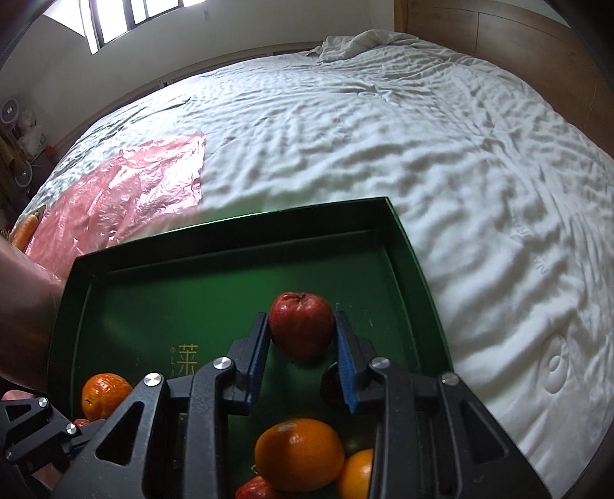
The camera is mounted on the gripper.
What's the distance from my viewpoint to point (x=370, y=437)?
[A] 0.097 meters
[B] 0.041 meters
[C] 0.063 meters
[A] 0.097 meters
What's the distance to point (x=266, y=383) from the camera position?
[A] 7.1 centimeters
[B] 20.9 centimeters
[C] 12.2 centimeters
[C] 12.2 centimeters
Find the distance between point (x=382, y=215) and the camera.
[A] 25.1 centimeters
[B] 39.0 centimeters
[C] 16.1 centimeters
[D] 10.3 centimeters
[C] 16.1 centimeters
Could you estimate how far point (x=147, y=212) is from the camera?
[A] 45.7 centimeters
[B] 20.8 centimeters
[B] 20.8 centimeters
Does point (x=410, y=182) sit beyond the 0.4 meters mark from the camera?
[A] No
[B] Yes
[A] No
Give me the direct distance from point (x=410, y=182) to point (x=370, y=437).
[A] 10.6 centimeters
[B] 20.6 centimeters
[B] 20.6 centimeters
